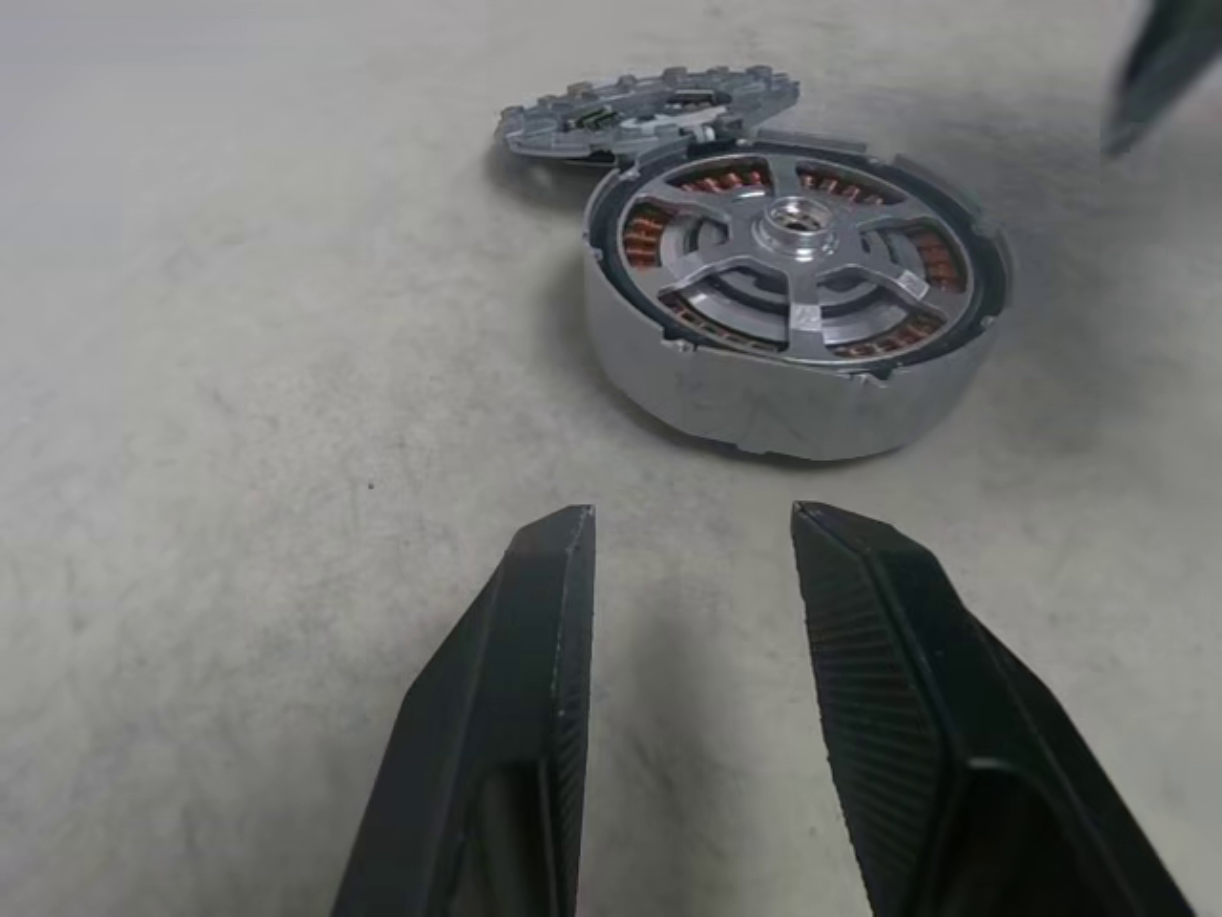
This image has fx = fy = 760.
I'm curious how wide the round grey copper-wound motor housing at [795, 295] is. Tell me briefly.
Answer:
roughly 8.2 centimetres
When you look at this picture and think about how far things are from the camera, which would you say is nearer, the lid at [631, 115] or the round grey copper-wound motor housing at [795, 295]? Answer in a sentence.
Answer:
The round grey copper-wound motor housing is closer.
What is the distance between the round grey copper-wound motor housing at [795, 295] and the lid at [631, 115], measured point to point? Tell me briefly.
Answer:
Somewhere around 9.1 centimetres.
